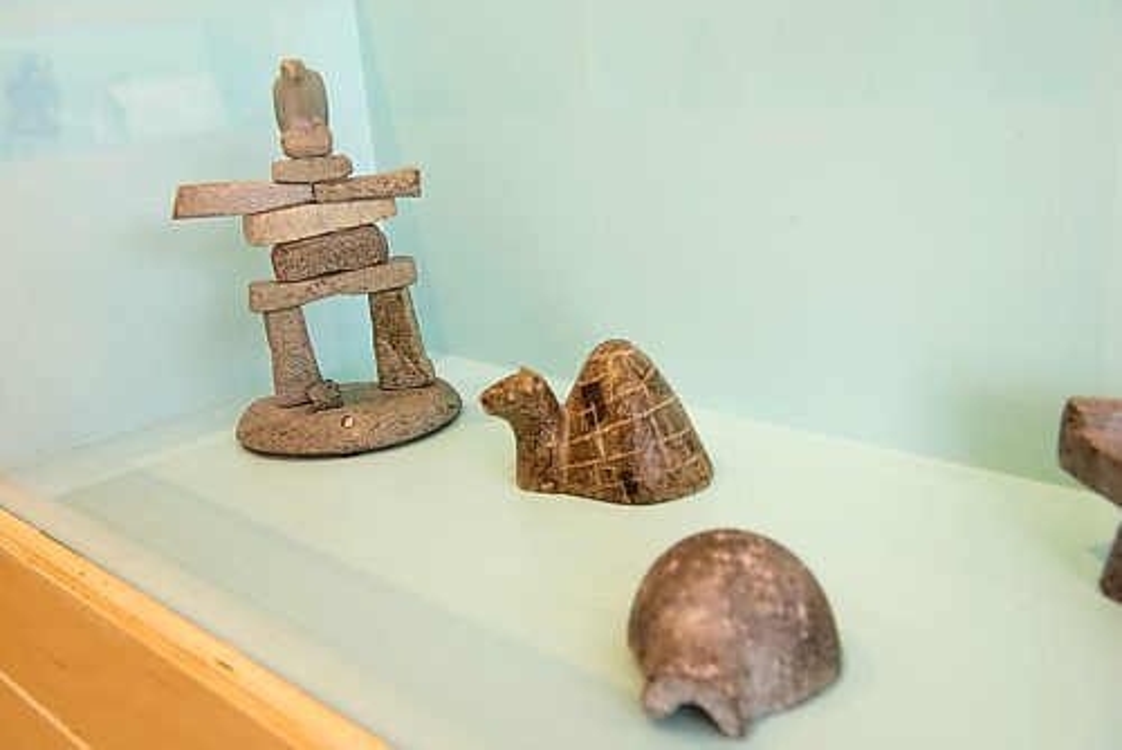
- how far between the carved stone animal @ (602, 432) and the speckled gray stone @ (732, 629)
Answer in mm. Return JSON.
- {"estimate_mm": 220}
- In the real world, how wide is the small carved figure on top @ (301, 111), in mm? Return JSON.
- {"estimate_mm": 32}
- How far should the jaws open to grab the inukshuk leg stone @ (398, 342), in mm? Return JSON.
- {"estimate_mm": 31}
- Decide: the inukshuk stone sculpture @ (326, 268) or the small carved figure on top @ (301, 111), larger in actual size. Return JSON.
- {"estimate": "inukshuk stone sculpture"}
- In the real world, how long is the inukshuk leg stone @ (398, 342), in mm? Return JSON.
- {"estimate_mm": 65}
- The carved stone animal @ (602, 432): how long, in mm? Return JSON.
- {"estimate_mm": 136}
